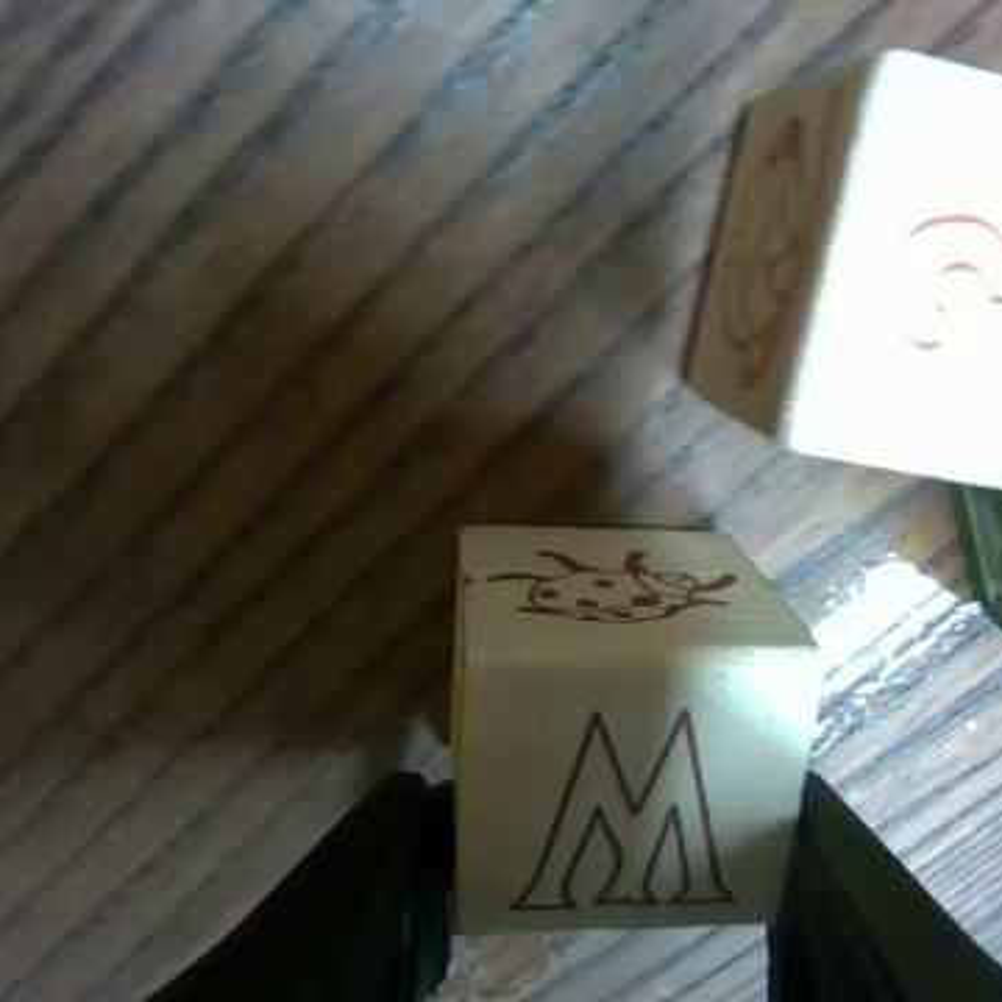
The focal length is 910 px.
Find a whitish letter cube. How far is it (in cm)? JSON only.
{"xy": [635, 666], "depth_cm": 7.6}
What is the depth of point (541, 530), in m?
0.101
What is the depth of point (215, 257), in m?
0.088
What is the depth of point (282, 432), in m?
0.094
